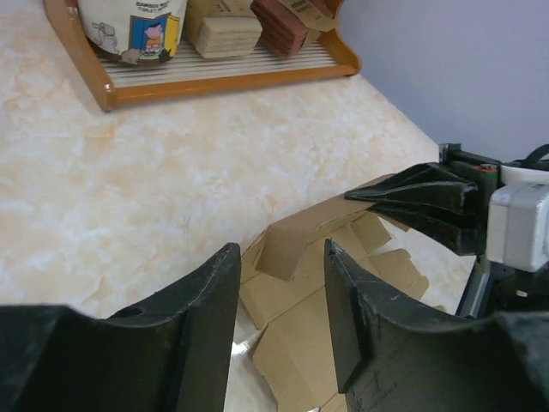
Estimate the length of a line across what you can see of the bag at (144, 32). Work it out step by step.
Physical span: about 11.2 cm
Edges: (85, 32), (181, 32)
Span in the image = 181 - 85 = 96 px
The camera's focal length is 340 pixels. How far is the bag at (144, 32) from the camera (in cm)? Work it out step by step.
Distance from the camera = focal length * physical span / span in the image = 340 * 11.2 / 96 = 39.7 cm
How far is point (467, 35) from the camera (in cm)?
61.8
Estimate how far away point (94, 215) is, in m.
0.32
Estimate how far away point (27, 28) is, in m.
0.41
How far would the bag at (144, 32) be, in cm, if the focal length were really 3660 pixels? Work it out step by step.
Distance from the camera = focal length * physical span / span in the image = 3660 * 11.2 / 96 = 427.0 cm
